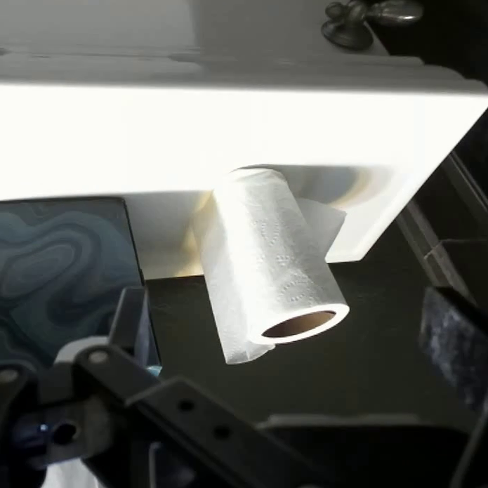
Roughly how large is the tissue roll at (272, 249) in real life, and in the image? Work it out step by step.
Physical size ≈ 12.1 cm
Edges: (269, 168), (277, 344)
Apparent size = √((277 − 269)² + (344 − 168)²) = 176 px
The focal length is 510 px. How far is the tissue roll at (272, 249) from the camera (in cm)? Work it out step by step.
Distance from the camera = focal length × physical size / apparent size = 510 × 12.1 / 176 = 35.1 cm
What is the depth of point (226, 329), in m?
0.35
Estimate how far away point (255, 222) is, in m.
0.34
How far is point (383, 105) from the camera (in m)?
0.34
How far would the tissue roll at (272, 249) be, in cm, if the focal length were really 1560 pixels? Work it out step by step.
Distance from the camera = focal length × physical size / apparent size = 1560 × 12.1 / 176 = 107.2 cm
